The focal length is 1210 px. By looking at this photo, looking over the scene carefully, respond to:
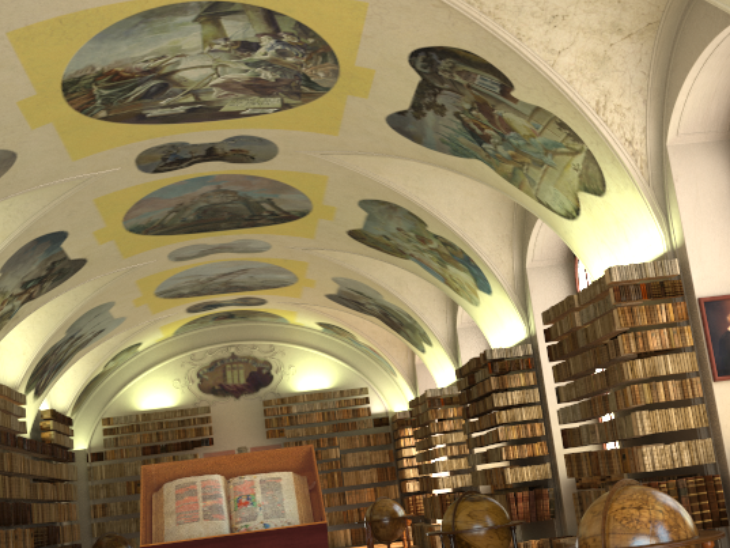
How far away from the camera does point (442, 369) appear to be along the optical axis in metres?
31.9

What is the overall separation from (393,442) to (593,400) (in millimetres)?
23992

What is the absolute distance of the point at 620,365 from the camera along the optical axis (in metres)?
14.5

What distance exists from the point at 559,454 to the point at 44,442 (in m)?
16.3

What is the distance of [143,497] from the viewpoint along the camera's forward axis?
8458 mm

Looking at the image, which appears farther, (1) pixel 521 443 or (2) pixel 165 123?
(1) pixel 521 443

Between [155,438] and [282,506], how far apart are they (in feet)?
100.0

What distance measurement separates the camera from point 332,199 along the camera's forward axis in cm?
2332

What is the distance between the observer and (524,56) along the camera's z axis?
1424cm

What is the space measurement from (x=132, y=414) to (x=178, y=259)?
1190 centimetres

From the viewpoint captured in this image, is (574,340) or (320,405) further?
(320,405)

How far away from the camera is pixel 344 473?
3827 centimetres

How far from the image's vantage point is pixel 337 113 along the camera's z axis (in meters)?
18.3

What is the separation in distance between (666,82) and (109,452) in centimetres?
2716

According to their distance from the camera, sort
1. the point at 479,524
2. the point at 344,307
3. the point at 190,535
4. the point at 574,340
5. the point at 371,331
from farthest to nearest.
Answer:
the point at 371,331 > the point at 344,307 > the point at 574,340 > the point at 479,524 > the point at 190,535

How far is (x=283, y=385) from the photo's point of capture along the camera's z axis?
129 ft

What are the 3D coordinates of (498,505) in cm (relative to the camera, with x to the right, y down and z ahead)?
(170, 294, 1556)

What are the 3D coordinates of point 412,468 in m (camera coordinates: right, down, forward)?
(1.46, 5.96, 37.47)

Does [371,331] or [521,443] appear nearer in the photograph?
[521,443]

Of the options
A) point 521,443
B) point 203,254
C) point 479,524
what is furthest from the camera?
point 203,254

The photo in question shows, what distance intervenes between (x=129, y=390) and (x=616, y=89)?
89.7ft

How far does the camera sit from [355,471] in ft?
126

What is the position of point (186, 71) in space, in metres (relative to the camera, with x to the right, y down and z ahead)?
(-2.46, -2.79, 16.48)
